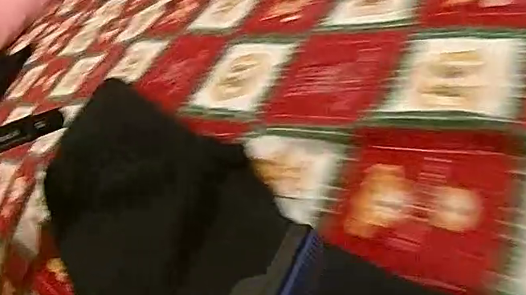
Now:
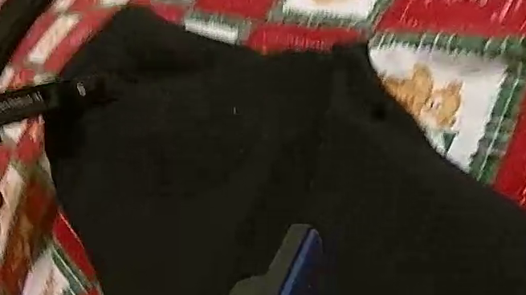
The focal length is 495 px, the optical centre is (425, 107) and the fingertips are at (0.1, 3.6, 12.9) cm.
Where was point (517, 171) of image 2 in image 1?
[337, 222]
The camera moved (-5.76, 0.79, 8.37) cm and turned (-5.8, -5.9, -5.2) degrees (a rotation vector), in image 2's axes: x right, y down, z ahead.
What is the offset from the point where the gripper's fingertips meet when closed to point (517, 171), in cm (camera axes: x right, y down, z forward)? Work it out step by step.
Same point in image 1: (337, 222)
Lens distortion: small
Without the rotation = (337, 222) rotated by (5.8, 5.9, 5.2) degrees = (382, 163)
Parallax in x = 382 − 517 = -135 px
Pixels from centre = 382 − 425 = -43 px
Depth = (focal length × move right − pixels from centre × move ahead) ÷ parallax = (495 × (-5.76) − (-43) × 8.37) ÷ (-135) = (-2851.2 − (-359.91)) ÷ (-135) = -2491.29 ÷ (-135) = 18.5 cm
Right of the camera = (x − centre x) × depth ÷ focal length = (517 − 425) × 18.5 ÷ 495 = 3.4 cm
Down from the camera = (y − centre y) × depth ÷ focal length = (171 − 107) × 18.5 ÷ 495 = 2.4 cm
Offset = (right, down, depth) − fingertips = (3.4, 2.4, 18.5) − (0.1, 3.6, 12.9) = (3.3, -1.2, 5.6) cm
Is that point where the fingertips would close? no
